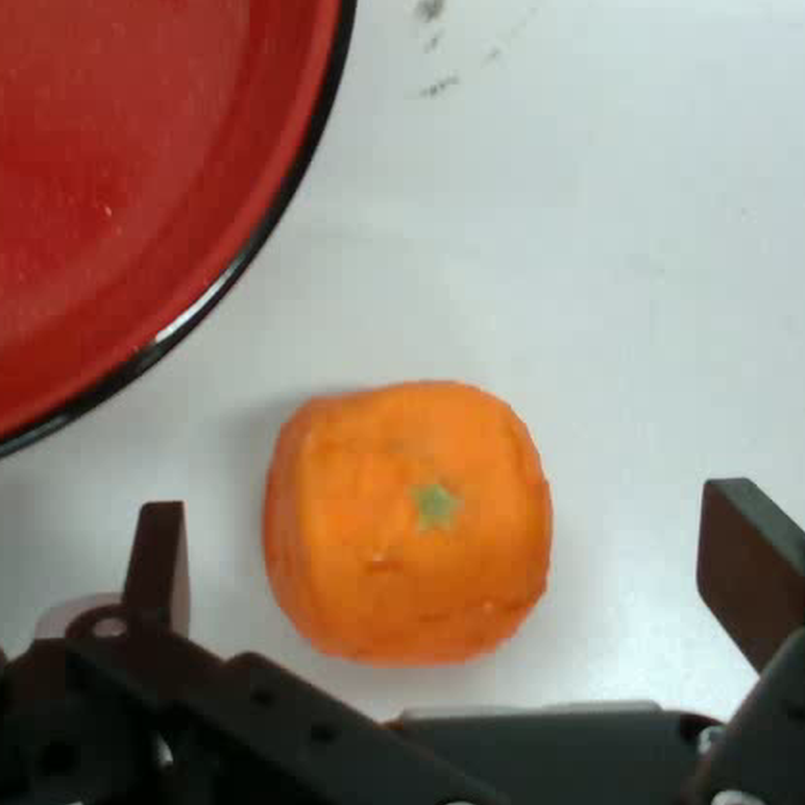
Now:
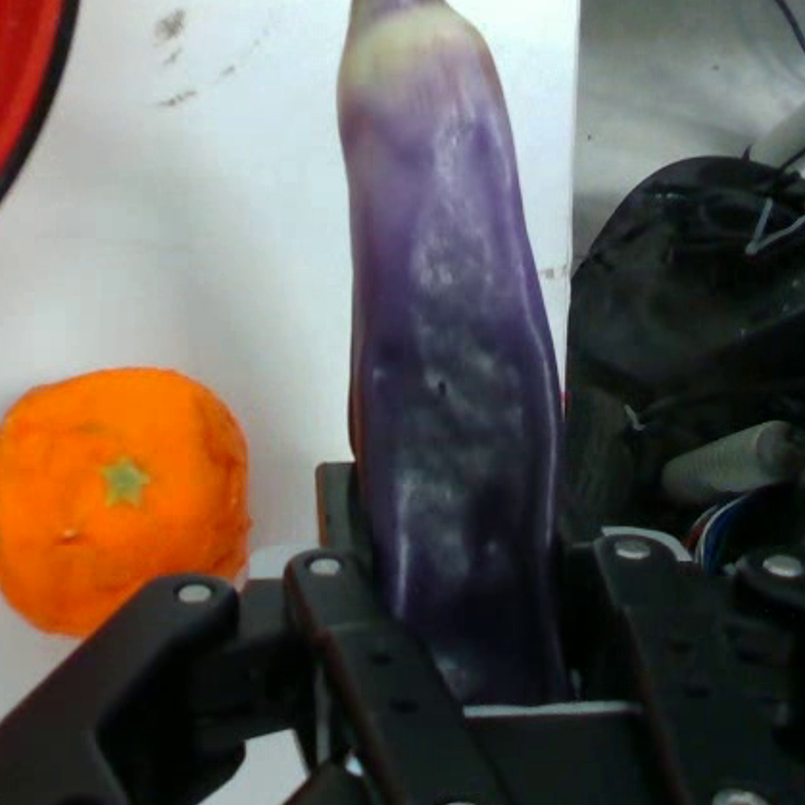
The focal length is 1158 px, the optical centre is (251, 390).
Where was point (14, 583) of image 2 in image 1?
[320, 611]
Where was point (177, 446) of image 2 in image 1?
[490, 468]
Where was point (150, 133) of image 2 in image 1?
[412, 125]
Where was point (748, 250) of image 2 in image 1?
out of view
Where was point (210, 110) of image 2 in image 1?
[475, 99]
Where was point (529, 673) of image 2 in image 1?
out of view
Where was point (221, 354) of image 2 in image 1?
[494, 360]
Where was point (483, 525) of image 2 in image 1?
out of view
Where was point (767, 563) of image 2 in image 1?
out of view
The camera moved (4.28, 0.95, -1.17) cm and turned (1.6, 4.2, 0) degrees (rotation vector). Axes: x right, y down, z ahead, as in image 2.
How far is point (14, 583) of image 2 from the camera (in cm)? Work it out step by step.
Match in image 1: (320, 611)
Lens distortion: small
Without the rotation = (320, 611) rotated by (-1.6, -4.2, 0) degrees = (235, 644)
Parallax in x = 235 − 14 = 221 px
Pixels from centre = 235 − 251 = -16 px
Depth = (focal length × move right − pixels from centre × move ahead) / parallax = (1158 × 4.28 − (-16) × (-1.17)) / 221 = (4956.24 − 18.72) / 221 = 4937.52 / 221 = 22.3 cm
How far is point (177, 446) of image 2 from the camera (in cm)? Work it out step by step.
Match in image 1: (490, 468)
Lens distortion: small
Without the rotation = (490, 468) rotated by (-1.6, -4.2, 0) degrees = (403, 499)
Parallax in x = 403 − 177 = 226 px
Pixels from centre = 403 − 251 = 152 px
Depth = (focal length × move right − pixels from centre × move ahead) / parallax = (1158 × 4.28 − 152 × (-1.17)) / 226 = (4956.24 − (-177.84)) / 226 = 5134.08 / 226 = 22.7 cm
